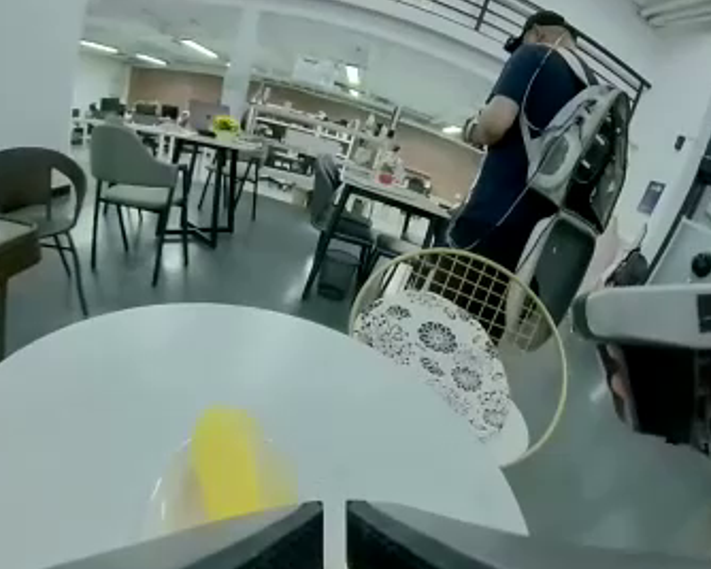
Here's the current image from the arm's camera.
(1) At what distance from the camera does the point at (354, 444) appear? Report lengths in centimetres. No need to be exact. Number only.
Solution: 26
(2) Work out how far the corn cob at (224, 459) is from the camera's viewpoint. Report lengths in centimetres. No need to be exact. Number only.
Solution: 16
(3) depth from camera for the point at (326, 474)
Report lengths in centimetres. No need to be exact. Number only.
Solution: 22
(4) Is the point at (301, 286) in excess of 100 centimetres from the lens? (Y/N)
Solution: Y.
